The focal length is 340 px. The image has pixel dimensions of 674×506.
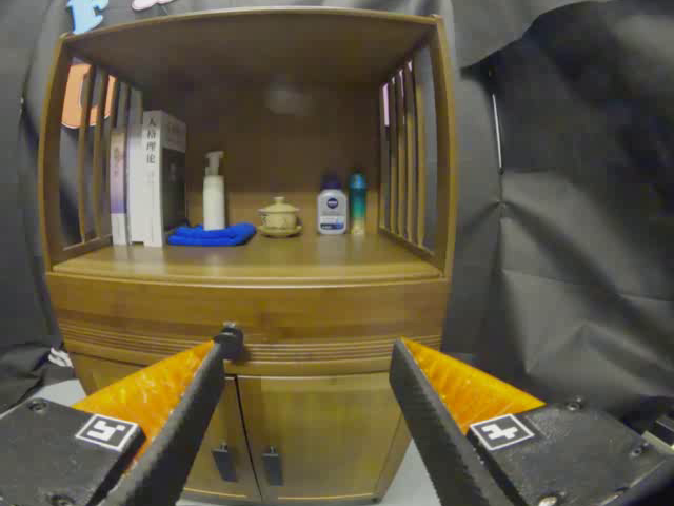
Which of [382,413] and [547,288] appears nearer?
[382,413]

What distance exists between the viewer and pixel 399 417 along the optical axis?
456 millimetres

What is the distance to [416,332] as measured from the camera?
416 millimetres

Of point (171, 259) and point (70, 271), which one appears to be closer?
point (70, 271)

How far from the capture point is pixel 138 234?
530 mm

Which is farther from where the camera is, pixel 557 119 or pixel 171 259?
pixel 557 119

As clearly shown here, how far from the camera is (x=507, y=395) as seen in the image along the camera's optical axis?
0.318ft

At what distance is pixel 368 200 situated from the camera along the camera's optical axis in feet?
2.384

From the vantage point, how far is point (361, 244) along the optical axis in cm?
60.3

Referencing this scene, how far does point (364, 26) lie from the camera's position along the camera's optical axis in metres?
0.360

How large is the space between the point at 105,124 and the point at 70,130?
68.4 centimetres

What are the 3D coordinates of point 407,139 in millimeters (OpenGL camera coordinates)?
(115, 205, -508)

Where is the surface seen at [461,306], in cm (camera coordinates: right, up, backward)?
(40.7, -20.7, -104.7)

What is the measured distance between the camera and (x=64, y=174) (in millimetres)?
892

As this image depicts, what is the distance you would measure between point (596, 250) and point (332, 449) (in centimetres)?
75.1

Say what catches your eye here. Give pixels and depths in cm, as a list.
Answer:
- counter (303, 259): 49.2 cm
- folded blue cloth (211, 234): 56.3 cm
- white pump bottle (214, 193): 63.9 cm
- drawer (314, 316): 39.6 cm
- wooden cabinet (252, 325): 39.0 cm
- small lidded pot (279, 217): 64.0 cm

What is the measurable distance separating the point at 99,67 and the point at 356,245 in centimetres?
59.1

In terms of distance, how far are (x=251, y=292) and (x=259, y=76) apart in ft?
1.583
